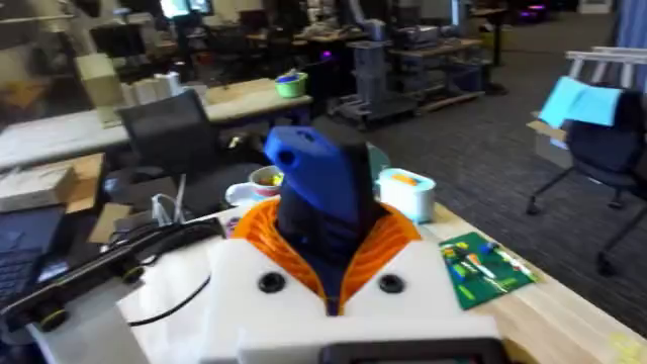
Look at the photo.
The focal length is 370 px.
Less than 1 metre between the lens and pixel 593,275?
No
Now find how far pixel 548,211 is from pixel 481,56. (Unit: m)
2.56
Give me the range from the camera to pixel 581,327. (Unit: m)
0.56
